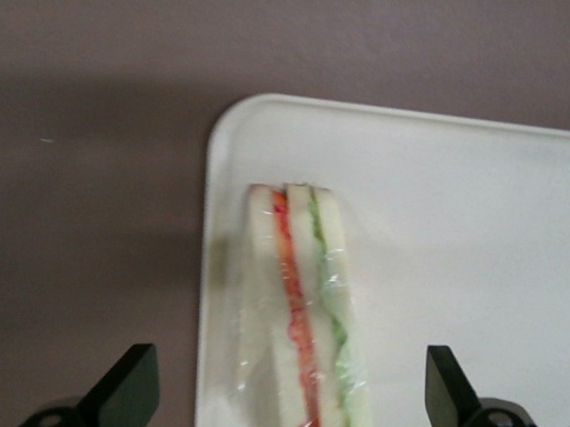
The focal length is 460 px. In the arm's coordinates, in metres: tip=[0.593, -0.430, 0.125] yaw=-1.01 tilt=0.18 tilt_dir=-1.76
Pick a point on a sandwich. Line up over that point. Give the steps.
Sandwich: at (304, 329)
Where the gripper would land: (285, 263)
Offset right in the image ≈ 0.008 m
Offset up in the image ≈ -0.025 m
Image right, in the arm's axes = (cos(yaw), sin(yaw)) = (cos(-1.01), sin(-1.01)) = (0.532, -0.847)
Image up, in the arm's axes = (-sin(yaw), cos(yaw)) = (0.847, 0.532)
Move = offset right × image right + offset up × image up = 0.008 × (0.532, -0.847) + (-0.025) × (0.847, 0.532) = (-0.017, -0.020) m
Target = tip + move = (0.593, -0.430) + (-0.017, -0.020) = (0.576, -0.450) m
Length of the move = √((-0.017)² + (-0.020)²) = 0.026 m
Lined up before moving (within 0.02 m)? 0.026 ≥ 0.02, so no
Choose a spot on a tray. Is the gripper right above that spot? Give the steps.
Tray: at (515, 268)
Where the gripper would land: (285, 263)
Offset right in the image ≈ 0.154 m
Offset up in the image ≈ -0.032 m
Image right, in the arm's axes = (cos(yaw), sin(yaw)) = (cos(-1.01), sin(-1.01)) = (0.532, -0.847)
Image up, in the arm's axes = (-sin(yaw), cos(yaw)) = (0.847, 0.532)
Move = offset right × image right + offset up × image up = 0.154 × (0.532, -0.847) + (-0.032) × (0.847, 0.532) = (0.055, -0.147) m
Target = tip + move = (0.593, -0.430) + (0.055, -0.147) = (0.648, -0.577) m
Length of the move = √(0.055² + (-0.147)²) = 0.157 m
Lined up (within 0.02 m)? 0.157 ≥ 0.02, so no
